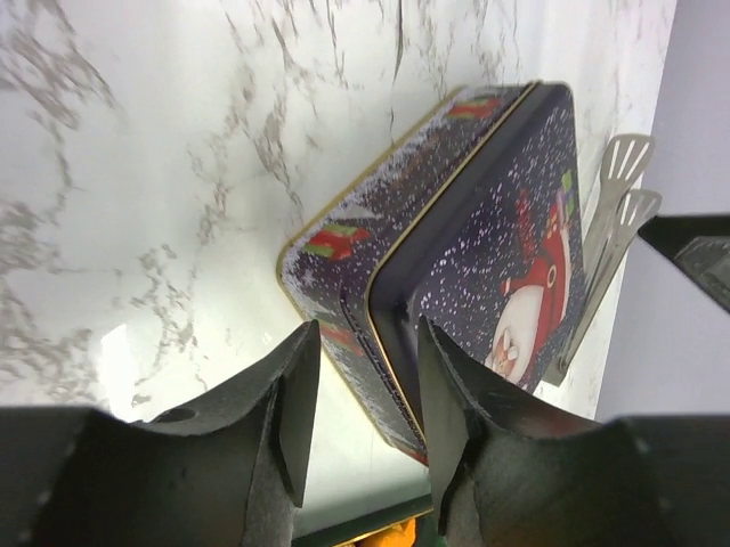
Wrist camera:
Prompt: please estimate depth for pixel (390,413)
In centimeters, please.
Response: 21.9 cm

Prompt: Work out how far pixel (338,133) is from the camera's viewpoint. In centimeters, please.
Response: 20.4 cm

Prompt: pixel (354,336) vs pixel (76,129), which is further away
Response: pixel (354,336)

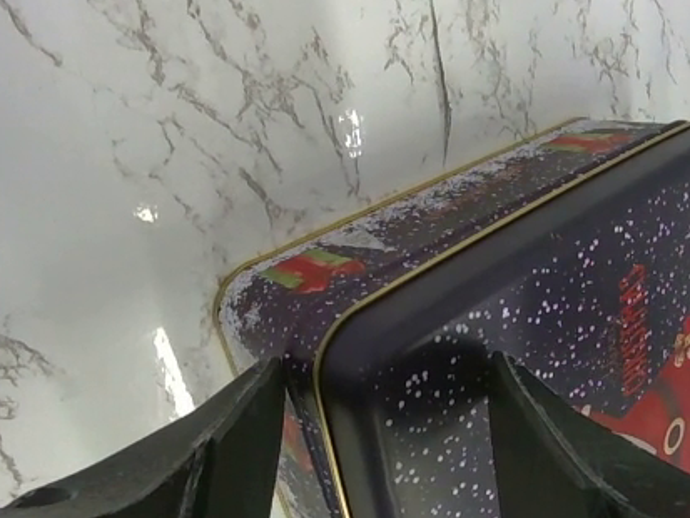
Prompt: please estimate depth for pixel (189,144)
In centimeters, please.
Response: 17.1 cm

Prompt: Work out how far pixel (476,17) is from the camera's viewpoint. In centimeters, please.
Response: 21.4 cm

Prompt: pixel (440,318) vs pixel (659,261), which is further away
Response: pixel (659,261)

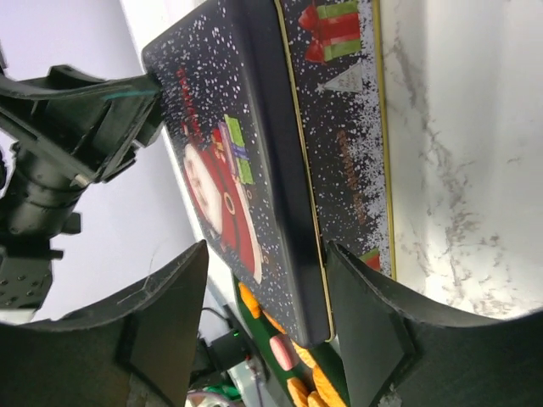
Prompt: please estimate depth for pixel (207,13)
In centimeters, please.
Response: 12.2 cm

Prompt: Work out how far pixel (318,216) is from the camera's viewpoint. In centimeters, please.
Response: 13.9 cm

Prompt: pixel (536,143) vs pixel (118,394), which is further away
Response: pixel (536,143)

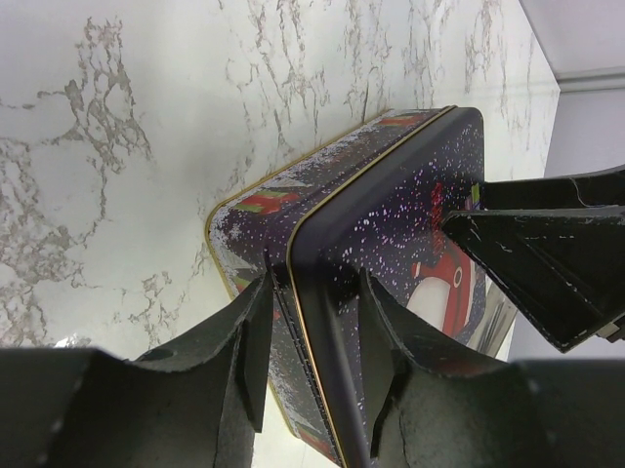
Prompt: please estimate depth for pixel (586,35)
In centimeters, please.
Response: 52.2 cm

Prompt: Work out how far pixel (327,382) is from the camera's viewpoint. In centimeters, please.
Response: 15.2 cm

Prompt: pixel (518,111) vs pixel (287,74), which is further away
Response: pixel (518,111)

